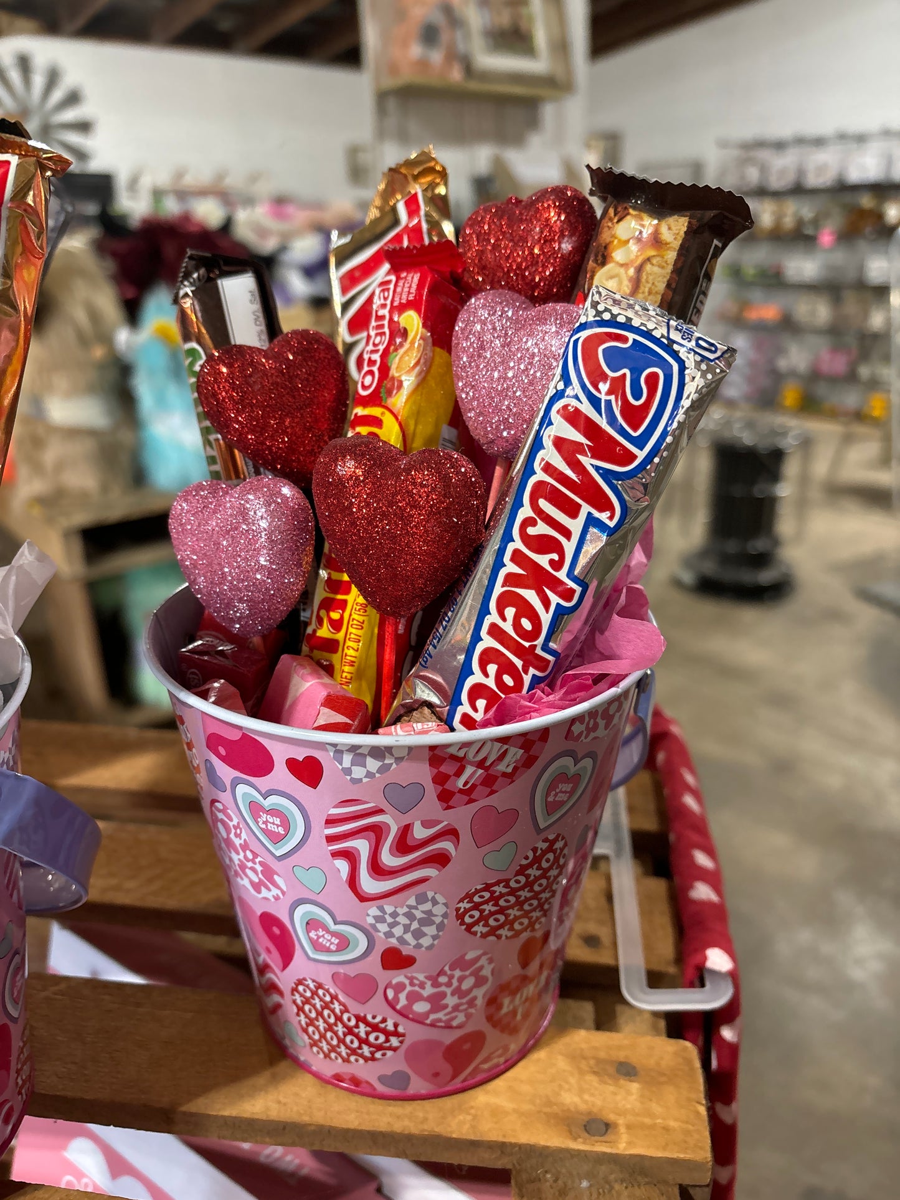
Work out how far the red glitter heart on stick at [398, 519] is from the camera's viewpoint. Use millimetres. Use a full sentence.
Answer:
The red glitter heart on stick at [398, 519] sits 268 millimetres from the camera.
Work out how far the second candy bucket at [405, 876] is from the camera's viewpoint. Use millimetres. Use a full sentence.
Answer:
The second candy bucket at [405, 876] sits 277 millimetres from the camera.
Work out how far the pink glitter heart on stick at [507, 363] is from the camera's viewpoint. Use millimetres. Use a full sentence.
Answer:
The pink glitter heart on stick at [507, 363] sits 280 millimetres from the camera.
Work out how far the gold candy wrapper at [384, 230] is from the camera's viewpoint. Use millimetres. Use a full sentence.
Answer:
The gold candy wrapper at [384, 230] sits 346 millimetres from the camera.
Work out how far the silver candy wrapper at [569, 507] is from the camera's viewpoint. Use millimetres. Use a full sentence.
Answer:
The silver candy wrapper at [569, 507] sits 269 millimetres from the camera.
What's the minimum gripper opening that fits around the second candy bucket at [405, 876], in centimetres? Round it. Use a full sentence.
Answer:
In reality, the second candy bucket at [405, 876] is 13 centimetres wide.
